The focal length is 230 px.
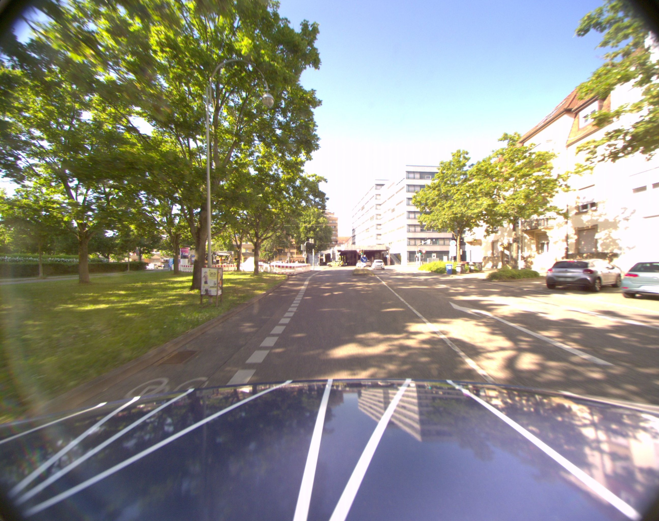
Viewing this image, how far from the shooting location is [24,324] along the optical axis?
607 cm

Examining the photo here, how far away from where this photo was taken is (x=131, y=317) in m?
6.58

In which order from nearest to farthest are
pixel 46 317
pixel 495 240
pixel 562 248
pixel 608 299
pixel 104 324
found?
pixel 104 324 → pixel 46 317 → pixel 608 299 → pixel 562 248 → pixel 495 240

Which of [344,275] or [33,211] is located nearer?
[33,211]

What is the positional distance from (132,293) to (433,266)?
27841 millimetres

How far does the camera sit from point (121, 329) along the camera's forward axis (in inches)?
212

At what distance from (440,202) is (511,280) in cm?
1575

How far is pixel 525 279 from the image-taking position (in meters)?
16.5

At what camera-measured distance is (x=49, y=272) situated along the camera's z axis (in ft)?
77.2

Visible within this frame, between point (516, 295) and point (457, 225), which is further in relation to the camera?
point (457, 225)

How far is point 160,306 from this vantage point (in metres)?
8.15

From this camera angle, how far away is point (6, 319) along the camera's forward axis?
667 cm

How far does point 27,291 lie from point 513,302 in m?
23.7

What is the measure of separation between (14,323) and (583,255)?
31.7m

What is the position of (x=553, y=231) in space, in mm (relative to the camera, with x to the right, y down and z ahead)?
(20570, -2906, 21360)

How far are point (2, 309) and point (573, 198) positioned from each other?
114 feet

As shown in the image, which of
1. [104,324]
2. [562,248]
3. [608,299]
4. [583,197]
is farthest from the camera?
[562,248]

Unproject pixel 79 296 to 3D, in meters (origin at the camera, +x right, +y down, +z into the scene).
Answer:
(-11.67, 1.56, 10.77)

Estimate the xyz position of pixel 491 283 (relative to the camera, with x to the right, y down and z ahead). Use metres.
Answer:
(10.93, 1.37, 15.69)

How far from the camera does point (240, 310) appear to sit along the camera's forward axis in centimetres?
754

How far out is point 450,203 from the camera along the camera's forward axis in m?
23.7

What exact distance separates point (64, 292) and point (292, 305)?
13185 mm

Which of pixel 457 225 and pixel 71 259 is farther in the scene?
pixel 71 259
